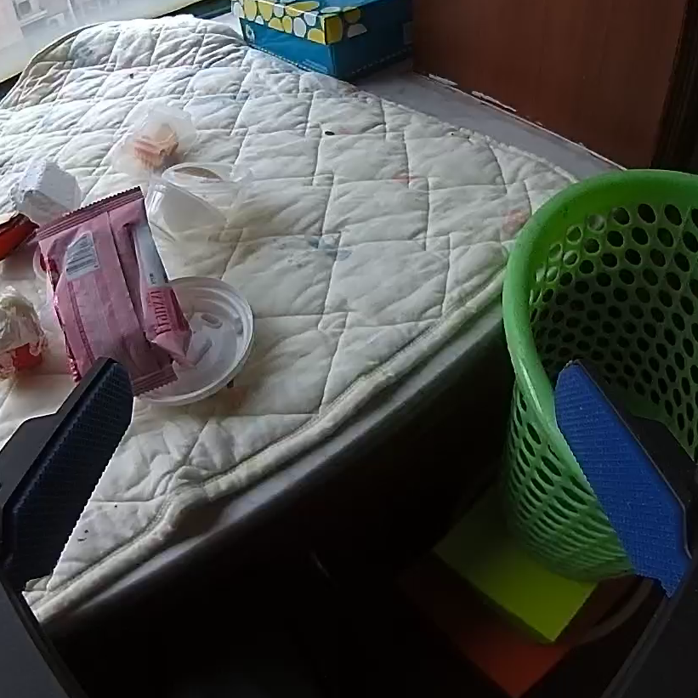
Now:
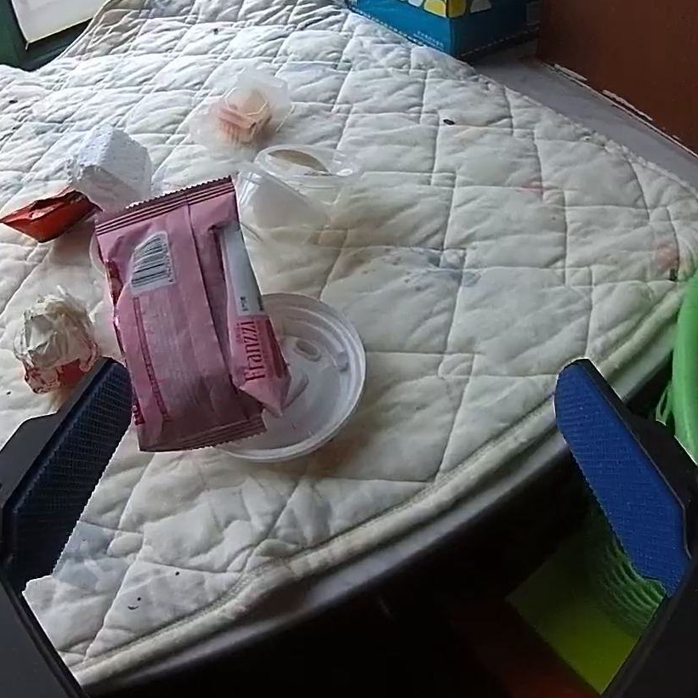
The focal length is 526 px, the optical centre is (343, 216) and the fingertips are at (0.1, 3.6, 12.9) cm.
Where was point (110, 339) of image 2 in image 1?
[53, 322]
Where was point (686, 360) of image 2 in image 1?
[512, 287]
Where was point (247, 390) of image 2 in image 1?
[158, 343]
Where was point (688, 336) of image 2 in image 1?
[515, 272]
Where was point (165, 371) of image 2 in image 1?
[95, 335]
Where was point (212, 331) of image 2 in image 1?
[128, 301]
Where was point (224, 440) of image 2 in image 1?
[145, 390]
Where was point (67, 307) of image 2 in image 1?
[17, 301]
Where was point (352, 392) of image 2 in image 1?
[244, 346]
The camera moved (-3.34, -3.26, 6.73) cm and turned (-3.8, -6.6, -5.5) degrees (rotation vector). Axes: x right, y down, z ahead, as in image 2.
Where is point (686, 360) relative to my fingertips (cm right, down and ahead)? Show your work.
In image 1: (512, 287)
Lens distortion: too large to triangulate
Estimated depth ≈ 18.4 cm
Right of the camera ≈ 14.7 cm
Down from the camera ≈ 6.2 cm
Offset = (right, down, depth) − fingertips = (14.7, 6.2, 18.4) − (0.1, 3.6, 12.9) = (14.6, 2.6, 5.5) cm
Is that point where the fingertips would close? no
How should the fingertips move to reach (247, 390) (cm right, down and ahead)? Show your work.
In image 1: (158, 343)
Lens distortion: significant, but it mostly cancels in the depth
Without the rotation = (158, 343) rotated by (3.8, 6.6, 5.5) degrees = (216, 288)
Shift in y = 288 − 390 = -102 px
Pixels from centre = 288 − 216 = 72 px
Depth = (focal length × move down − pixels from centre × move ahead) / shift = (526 × (-3.26) − 72 × 6.73) / (-102) = (-1714.76 − 484.56) / (-102) = -2199.32 / (-102) = 21.6 cm
Right of the camera ≈ -4.2 cm
Down from the camera ≈ 7.6 cm
Offset = (right, down, depth) − fingertips = (-4.2, 7.6, 21.6) − (0.1, 3.6, 12.9) = (-4.3, 4.0, 8.7) cm
Is that point where the fingertips would close? no
